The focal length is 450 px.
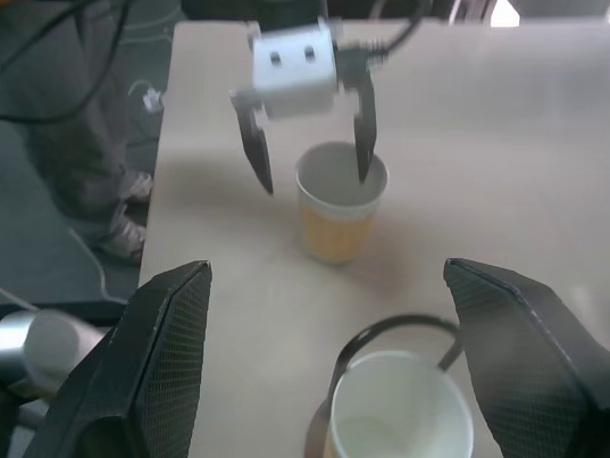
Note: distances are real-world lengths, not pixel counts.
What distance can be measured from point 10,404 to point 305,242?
309mm

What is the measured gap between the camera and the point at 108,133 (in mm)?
967

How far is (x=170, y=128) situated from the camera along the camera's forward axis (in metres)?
0.507

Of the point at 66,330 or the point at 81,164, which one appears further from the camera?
the point at 81,164

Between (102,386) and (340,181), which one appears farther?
(340,181)

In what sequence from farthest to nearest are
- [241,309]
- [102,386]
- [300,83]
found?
1. [241,309]
2. [300,83]
3. [102,386]

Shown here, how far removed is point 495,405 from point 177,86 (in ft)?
1.832

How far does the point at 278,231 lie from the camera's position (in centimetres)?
41.8

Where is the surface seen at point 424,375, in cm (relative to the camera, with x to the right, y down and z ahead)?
(6.6, 8.1, 24.9)

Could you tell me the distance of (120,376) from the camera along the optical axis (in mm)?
61

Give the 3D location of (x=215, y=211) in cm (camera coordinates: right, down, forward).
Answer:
(-8.7, -1.6, 43.0)

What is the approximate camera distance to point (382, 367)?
25.3cm

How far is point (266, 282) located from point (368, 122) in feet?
0.516

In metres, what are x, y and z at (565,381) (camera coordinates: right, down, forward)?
(0.036, 0.021, 0.063)

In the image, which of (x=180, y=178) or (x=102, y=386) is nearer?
(x=102, y=386)

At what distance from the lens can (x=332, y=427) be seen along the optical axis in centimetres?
22.6

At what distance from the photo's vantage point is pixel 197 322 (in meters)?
0.090

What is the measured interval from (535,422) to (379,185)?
297 millimetres

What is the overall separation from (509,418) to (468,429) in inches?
6.97

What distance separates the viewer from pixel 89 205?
1.044 metres

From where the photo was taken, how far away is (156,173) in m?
0.461

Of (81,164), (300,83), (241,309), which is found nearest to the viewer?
(300,83)
